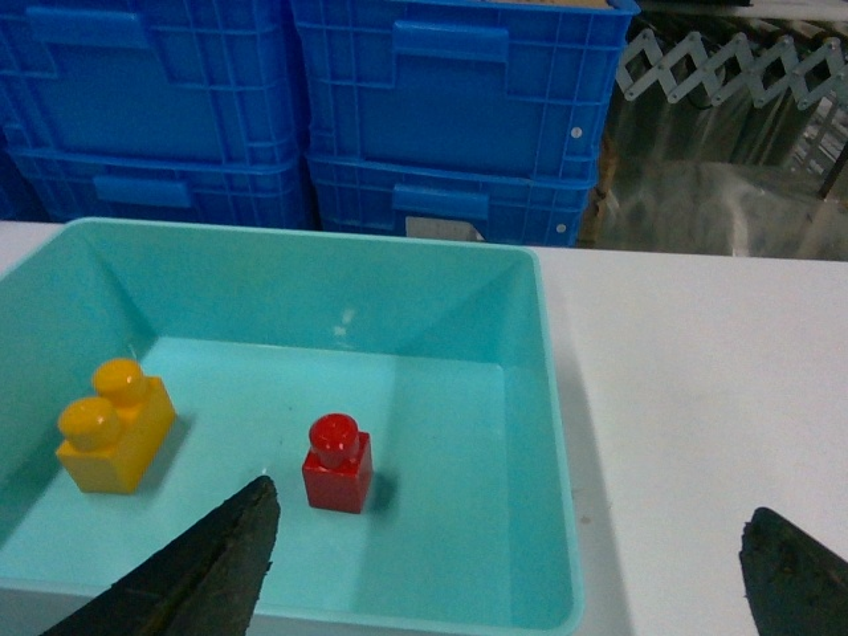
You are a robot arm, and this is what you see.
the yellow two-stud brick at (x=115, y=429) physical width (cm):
5.8
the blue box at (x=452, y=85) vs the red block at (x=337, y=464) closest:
red block
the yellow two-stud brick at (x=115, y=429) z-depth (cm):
29.4
